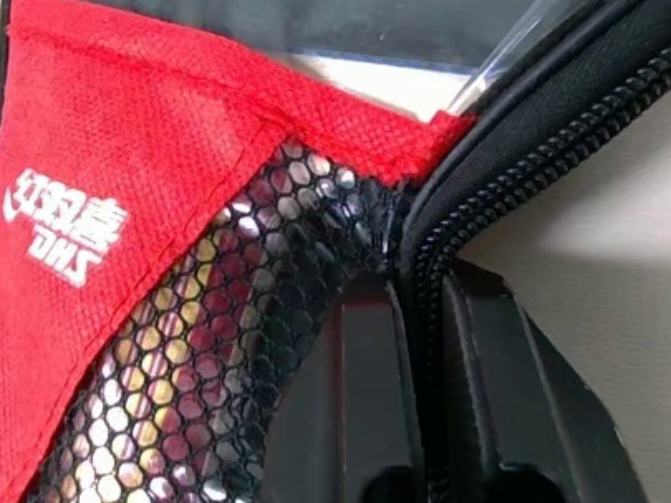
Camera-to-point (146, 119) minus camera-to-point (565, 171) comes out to 35 millimeters.
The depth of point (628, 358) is 92 millimeters.
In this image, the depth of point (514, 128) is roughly 79 millimeters.
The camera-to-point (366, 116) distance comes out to 95 millimeters.
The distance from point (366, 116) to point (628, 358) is 51 millimeters.
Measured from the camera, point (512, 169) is 79 millimeters away.
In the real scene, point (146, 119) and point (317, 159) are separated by 34 millimeters, point to point.
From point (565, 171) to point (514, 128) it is 8 millimeters.
